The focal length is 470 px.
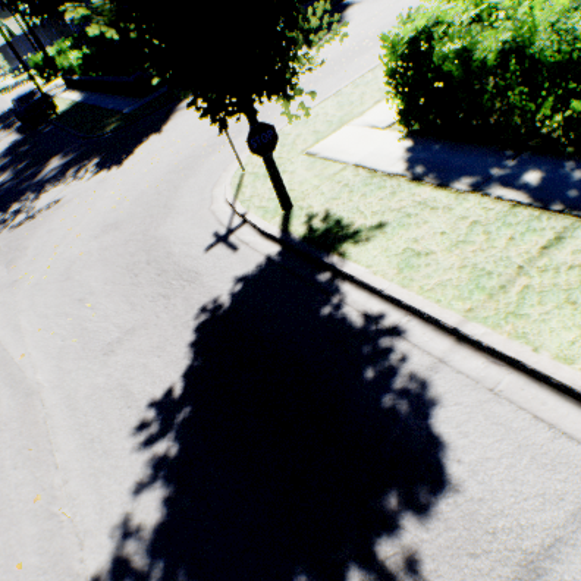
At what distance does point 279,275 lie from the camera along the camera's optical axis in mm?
7103

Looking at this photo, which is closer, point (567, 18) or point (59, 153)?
point (567, 18)

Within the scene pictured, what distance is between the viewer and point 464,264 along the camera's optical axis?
5.69 meters

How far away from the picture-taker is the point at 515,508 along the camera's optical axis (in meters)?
3.59

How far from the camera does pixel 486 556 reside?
134 inches

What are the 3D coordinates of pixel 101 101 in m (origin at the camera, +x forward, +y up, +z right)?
(24.55, 9.74, -9.81)

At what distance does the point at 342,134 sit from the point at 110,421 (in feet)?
23.7

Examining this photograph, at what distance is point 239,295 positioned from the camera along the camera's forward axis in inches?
278

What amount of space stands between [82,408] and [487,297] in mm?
5358

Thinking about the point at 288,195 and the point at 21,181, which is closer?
the point at 288,195

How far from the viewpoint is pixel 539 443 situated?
3908 mm

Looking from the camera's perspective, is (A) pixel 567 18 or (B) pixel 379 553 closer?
(B) pixel 379 553

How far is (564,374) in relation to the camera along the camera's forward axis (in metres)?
4.17

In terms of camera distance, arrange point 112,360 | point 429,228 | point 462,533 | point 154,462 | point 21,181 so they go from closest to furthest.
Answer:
point 462,533
point 154,462
point 429,228
point 112,360
point 21,181

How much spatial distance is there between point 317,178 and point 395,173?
5.02 feet

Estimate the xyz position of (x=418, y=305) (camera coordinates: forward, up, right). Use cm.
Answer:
(543, -18, 146)

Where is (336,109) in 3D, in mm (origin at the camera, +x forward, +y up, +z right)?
(11168, 4175, 1050)

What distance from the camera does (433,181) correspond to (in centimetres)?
734

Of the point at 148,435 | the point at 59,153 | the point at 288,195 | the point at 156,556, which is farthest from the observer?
the point at 59,153

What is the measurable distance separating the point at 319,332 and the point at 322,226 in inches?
88.3

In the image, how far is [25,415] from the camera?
6.63 m

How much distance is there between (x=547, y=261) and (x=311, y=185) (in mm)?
4497

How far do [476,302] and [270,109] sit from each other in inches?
396
